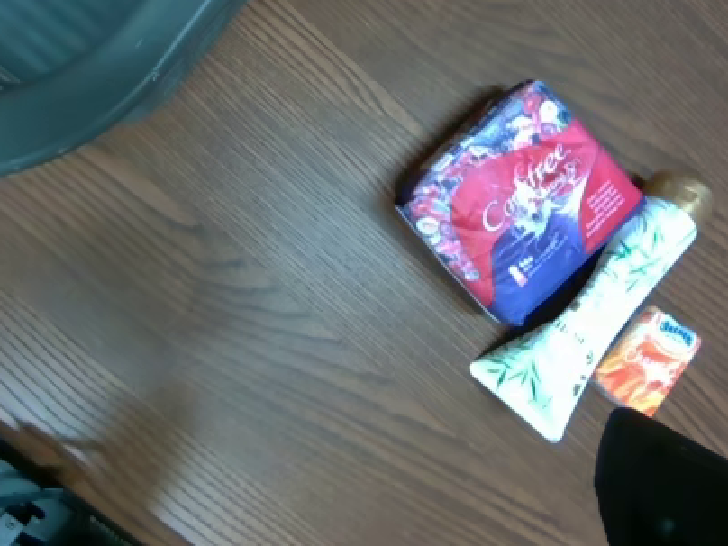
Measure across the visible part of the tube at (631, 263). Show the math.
Real size ≈ 21.8 cm
Opposite edges: (511, 406), (701, 183)
Size in pixels = √((701 - 511)² + (406 - 183)²) = 293 px
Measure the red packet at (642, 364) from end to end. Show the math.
Real size ≈ 7.5 cm
Opposite edges: (617, 402), (674, 319)
Size in pixels = √((674 - 617)² + (402 - 319)²) = 101 px
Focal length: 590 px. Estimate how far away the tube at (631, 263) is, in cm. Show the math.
Distance = focal length · real size / size in pixels = 590 · 21.8 / 293 = 43.9 cm
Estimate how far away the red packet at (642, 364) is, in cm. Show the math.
Distance = focal length · real size / size in pixels = 590 · 7.5 / 101 = 43.8 cm
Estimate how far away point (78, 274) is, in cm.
40.6
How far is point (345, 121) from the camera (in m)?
0.425
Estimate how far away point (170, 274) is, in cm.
41.4
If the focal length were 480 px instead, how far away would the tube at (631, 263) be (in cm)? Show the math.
Distance = focal length · real size / size in pixels = 480 · 21.8 / 293 = 35.7 cm
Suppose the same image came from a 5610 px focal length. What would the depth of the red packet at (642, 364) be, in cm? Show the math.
Distance = focal length · real size / size in pixels = 5610 · 7.5 / 101 = 416.6 cm
